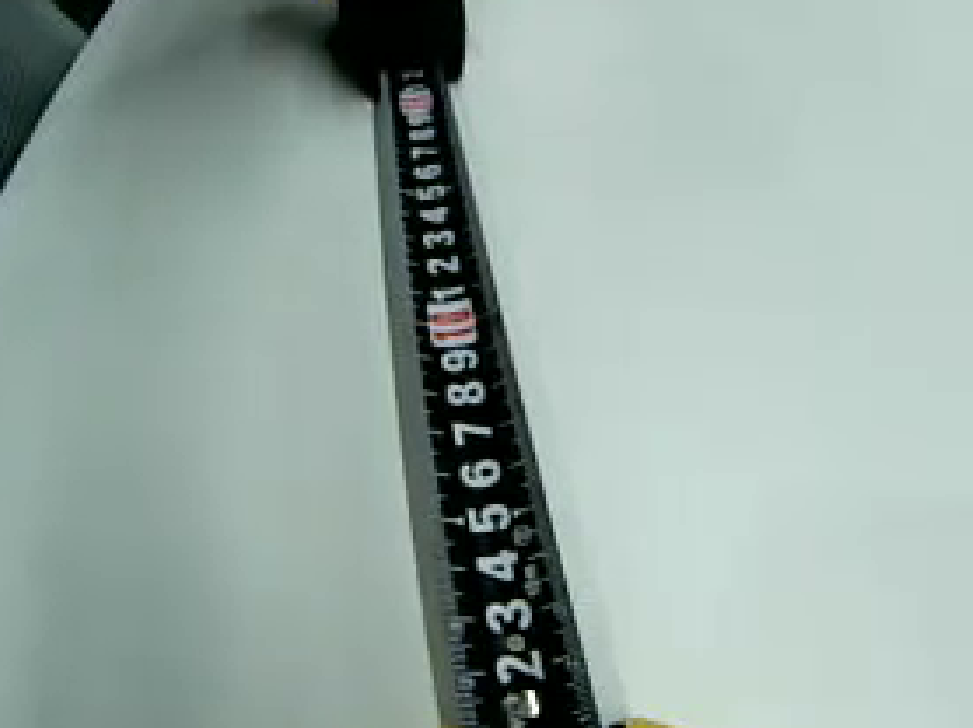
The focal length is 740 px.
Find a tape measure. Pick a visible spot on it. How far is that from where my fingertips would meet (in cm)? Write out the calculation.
Where the fingertips would meet: at (563, 704), depth ≈ 12.5 cm
Tape measure: at (502, 610), depth ≈ 13.2 cm
Ahead = object depth - fingertip depth = 13.2 - 12.5 = 0.7 cm
Right of the fingertips ≈ -1.1 cm
Down from the fingertips ≈ -1.6 cm
Distance = √(ahead² + right² + down²) = √(0.7² + (-1.1)² + (-1.6)²) = 2.1 cm
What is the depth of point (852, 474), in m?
0.150
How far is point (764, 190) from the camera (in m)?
0.202
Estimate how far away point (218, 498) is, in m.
0.153
